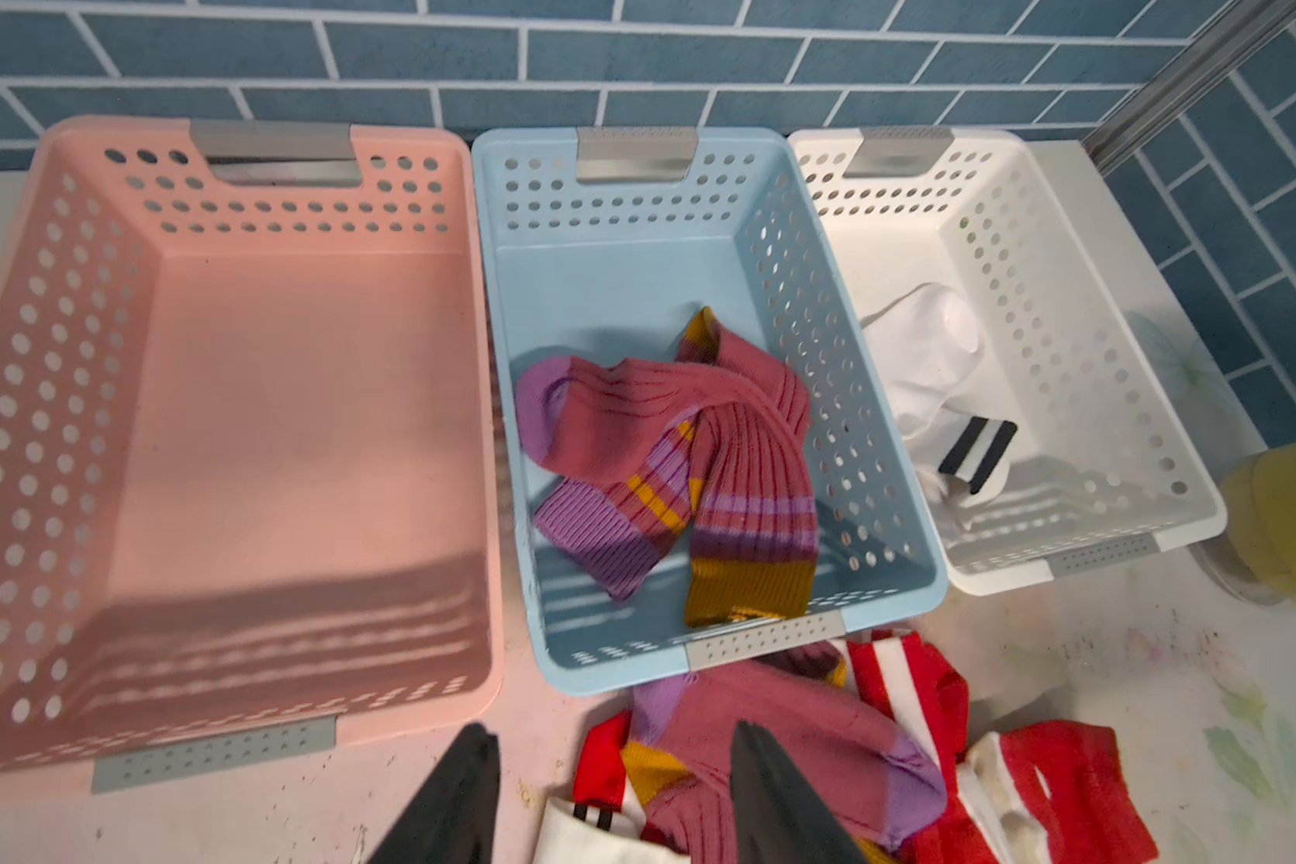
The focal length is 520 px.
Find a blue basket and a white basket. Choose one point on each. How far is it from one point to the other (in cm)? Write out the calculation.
Blue basket: at (609, 254), depth ≈ 38.8 cm
White basket: at (935, 202), depth ≈ 43.9 cm
Gap in the image plane ≈ 28.0 cm
Depth gap = 43.9 − 38.8 = 5.1 cm
Straight-line distance = √(gap in the image plane² + depth gap²) = √(28.0² + 5.1²) = 28.5 cm
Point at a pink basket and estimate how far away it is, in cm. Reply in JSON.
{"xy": [211, 555], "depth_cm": 28.4}
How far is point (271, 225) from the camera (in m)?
0.333
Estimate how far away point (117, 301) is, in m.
0.297
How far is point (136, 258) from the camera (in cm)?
31.4
